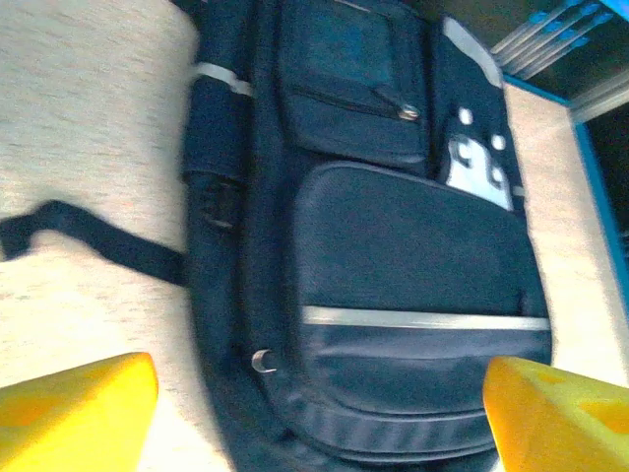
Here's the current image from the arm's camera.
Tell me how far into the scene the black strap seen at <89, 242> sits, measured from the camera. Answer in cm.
I'd estimate 25.4 cm.
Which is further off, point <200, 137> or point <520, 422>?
I'd go with point <200, 137>.
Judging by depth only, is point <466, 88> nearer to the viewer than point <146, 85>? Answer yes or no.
no
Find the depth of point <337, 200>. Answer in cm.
Maybe 24.3 cm.
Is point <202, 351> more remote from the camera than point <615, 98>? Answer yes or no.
no
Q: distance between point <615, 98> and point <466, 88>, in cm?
Approximately 52.6 cm.
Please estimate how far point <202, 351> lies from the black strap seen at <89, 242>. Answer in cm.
My estimate is 10.6 cm.
